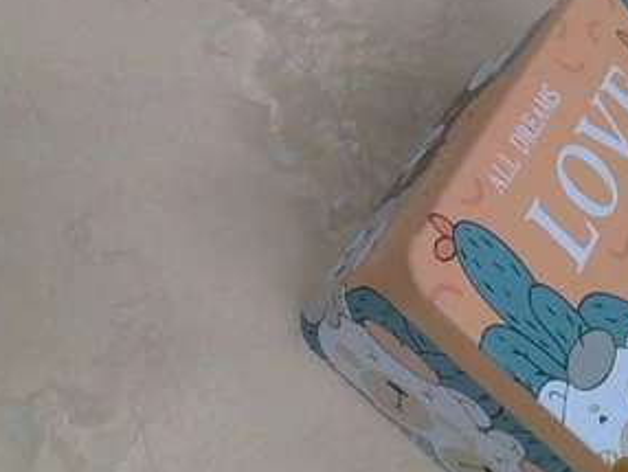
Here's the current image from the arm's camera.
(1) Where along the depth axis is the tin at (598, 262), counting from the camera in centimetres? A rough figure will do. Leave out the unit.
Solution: 27
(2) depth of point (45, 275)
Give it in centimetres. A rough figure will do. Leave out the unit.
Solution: 26
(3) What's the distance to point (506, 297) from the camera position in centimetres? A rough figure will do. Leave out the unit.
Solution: 25
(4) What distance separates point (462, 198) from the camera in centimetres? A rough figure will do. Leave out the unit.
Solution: 25
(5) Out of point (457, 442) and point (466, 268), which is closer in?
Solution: point (466, 268)
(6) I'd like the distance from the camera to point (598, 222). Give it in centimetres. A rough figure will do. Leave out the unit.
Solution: 28
